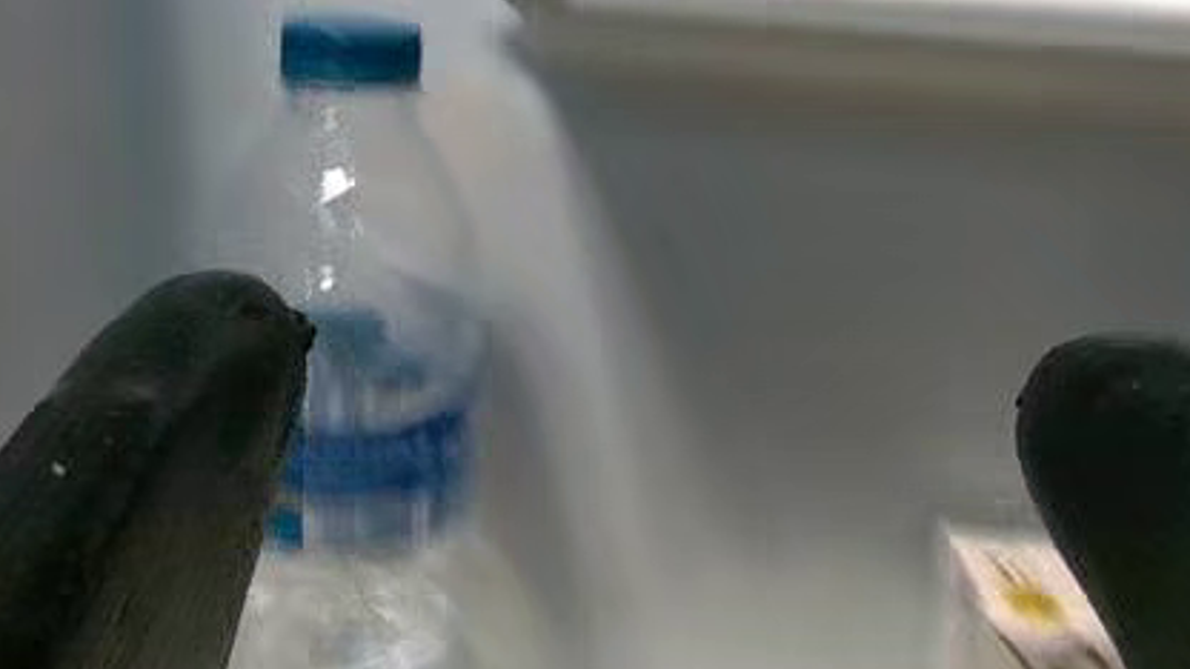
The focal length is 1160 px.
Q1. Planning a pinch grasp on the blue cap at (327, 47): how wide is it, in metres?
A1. 0.016m

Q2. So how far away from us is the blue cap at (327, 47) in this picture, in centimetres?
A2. 26.3cm

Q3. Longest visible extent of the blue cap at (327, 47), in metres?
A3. 0.032m

